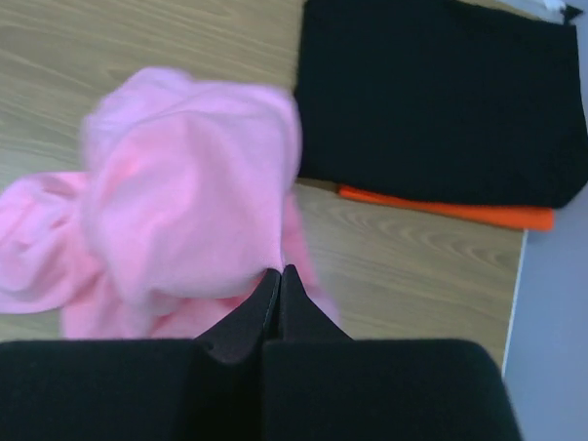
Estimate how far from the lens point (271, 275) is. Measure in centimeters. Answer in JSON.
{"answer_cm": 13.3}
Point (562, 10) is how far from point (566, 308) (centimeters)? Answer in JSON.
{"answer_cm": 36.6}
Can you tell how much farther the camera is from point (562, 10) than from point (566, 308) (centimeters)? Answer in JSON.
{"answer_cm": 10.9}
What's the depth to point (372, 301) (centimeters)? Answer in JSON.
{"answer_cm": 36.6}
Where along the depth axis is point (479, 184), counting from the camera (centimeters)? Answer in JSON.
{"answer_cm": 35.8}
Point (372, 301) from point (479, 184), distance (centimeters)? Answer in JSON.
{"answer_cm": 14.9}
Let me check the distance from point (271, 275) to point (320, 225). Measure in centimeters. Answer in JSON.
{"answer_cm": 23.5}
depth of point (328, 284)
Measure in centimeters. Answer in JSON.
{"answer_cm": 35.9}
